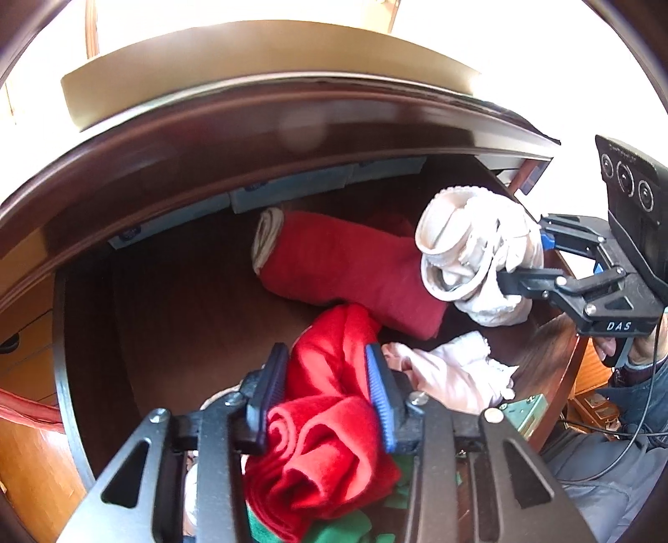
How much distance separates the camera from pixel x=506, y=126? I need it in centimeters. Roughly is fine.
16
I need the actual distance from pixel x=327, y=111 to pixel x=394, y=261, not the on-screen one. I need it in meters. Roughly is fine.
0.10
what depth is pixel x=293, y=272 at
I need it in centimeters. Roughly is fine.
16
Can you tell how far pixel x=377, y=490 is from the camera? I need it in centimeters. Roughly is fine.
7
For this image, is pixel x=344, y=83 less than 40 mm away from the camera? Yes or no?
no
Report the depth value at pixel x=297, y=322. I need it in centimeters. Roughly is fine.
19
